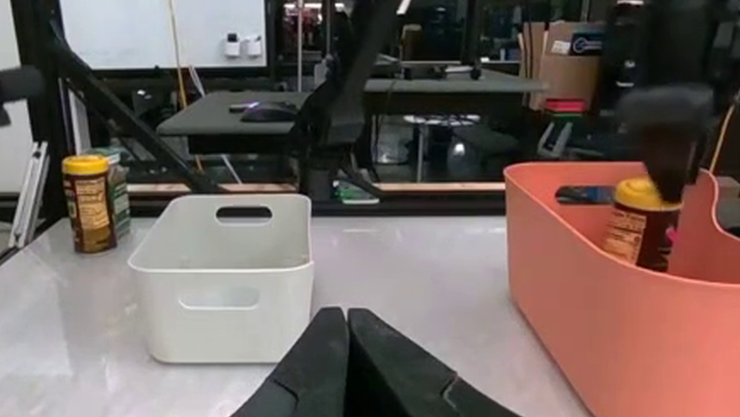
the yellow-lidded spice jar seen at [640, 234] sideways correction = 25.9 centimeters to the right
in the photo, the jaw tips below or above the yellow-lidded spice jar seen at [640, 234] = below
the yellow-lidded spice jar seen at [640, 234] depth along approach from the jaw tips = 30.1 centimeters
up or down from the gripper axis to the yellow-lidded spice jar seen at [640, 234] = down
